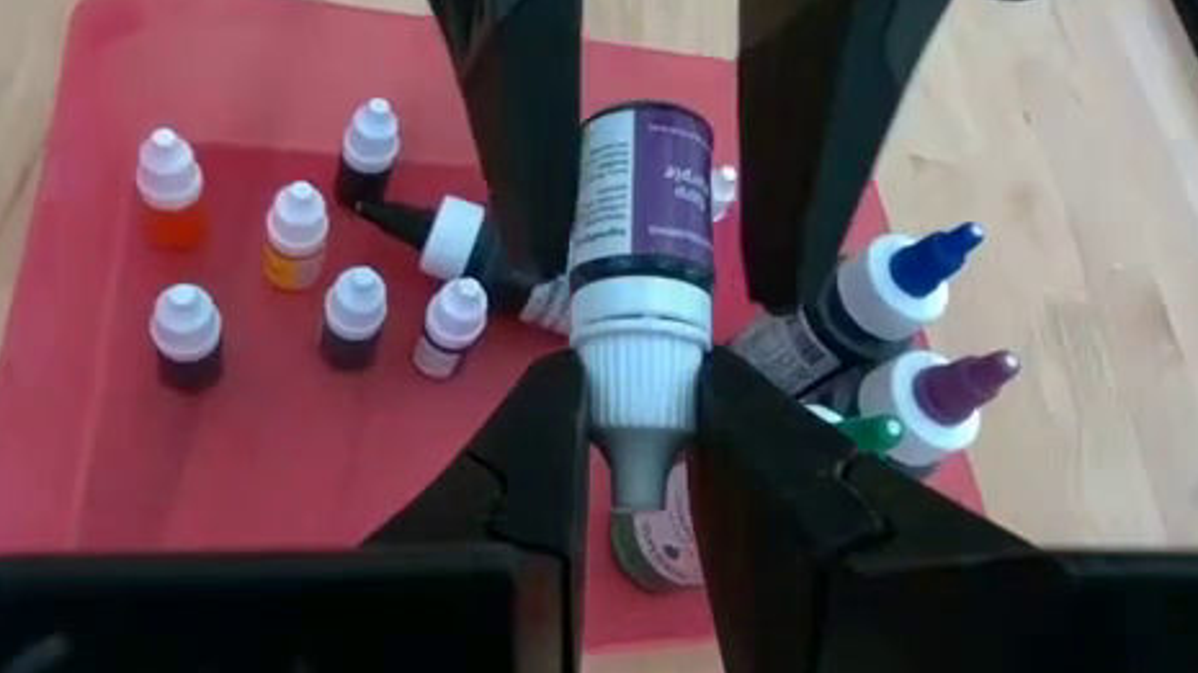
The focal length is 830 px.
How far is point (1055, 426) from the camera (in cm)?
34.5
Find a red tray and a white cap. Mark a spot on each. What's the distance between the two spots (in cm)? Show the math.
Red tray: pixel (276, 462), depth: about 24.4 cm
White cap: pixel (184, 326), depth: about 21.5 cm
Offset across the image: about 4.6 cm
Depth offset = 24.4 - 21.5 = 2.9 cm
Straight-line distance = sqrt(offset across the image^2 + depth offset^2) = sqrt(4.6^2 + 2.9^2) = 5.4 cm
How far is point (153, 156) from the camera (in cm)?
22.8
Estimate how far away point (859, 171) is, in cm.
12.4
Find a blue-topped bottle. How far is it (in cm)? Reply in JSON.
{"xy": [884, 297], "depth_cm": 22.3}
